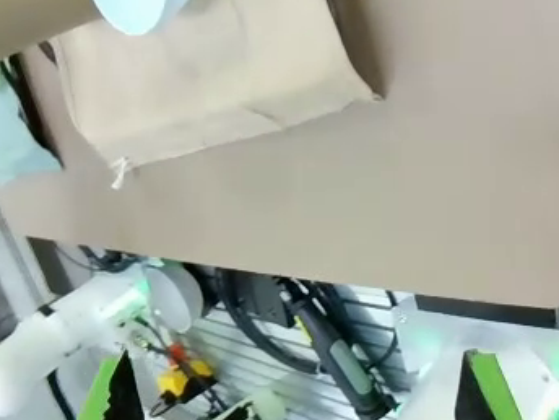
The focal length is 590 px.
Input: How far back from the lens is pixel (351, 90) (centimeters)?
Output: The depth is 35.4 centimetres.
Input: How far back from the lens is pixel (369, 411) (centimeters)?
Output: The depth is 68.6 centimetres.
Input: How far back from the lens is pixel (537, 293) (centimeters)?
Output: The depth is 33.4 centimetres.
